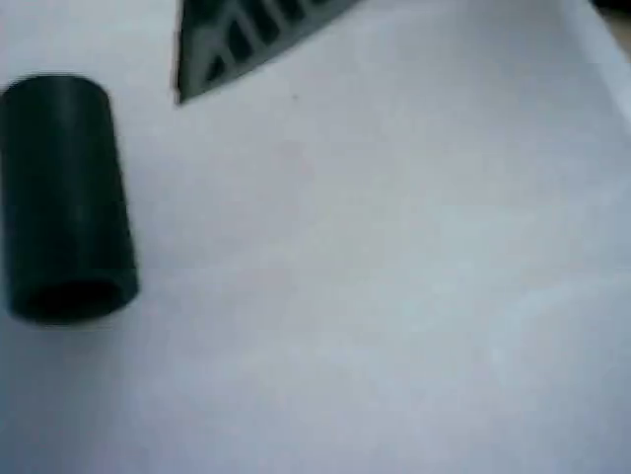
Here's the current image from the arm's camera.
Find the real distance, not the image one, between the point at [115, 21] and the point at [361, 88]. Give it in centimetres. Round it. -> 8
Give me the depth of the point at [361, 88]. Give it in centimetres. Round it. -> 15
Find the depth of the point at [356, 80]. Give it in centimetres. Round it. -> 15
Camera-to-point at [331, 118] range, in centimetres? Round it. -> 15
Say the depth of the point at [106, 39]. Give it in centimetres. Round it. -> 14
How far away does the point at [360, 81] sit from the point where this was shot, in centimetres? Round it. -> 15
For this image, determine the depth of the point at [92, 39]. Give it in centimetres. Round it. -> 14
